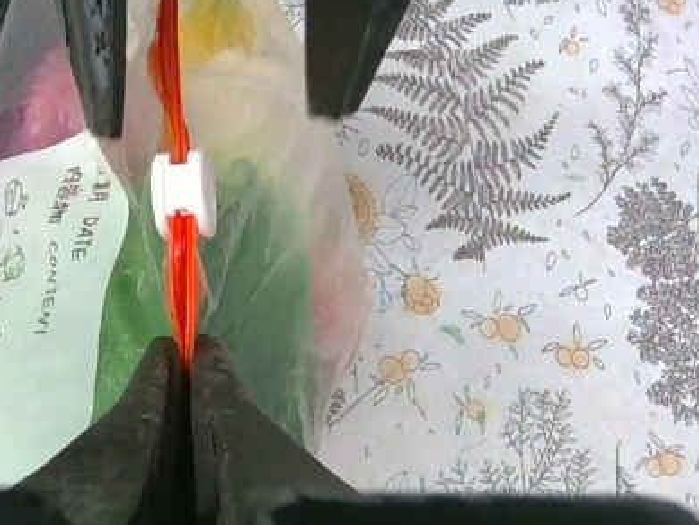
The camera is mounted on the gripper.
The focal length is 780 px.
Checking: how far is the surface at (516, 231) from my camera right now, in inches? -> About 15.8 inches.
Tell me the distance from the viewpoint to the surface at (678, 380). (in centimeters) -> About 40.4 centimeters.
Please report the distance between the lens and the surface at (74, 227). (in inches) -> About 6.6 inches.
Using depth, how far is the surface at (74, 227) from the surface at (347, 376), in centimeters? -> About 21.4 centimeters.
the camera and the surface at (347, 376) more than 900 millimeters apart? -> Nope.
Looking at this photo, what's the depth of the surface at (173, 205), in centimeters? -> About 13.2 centimeters.
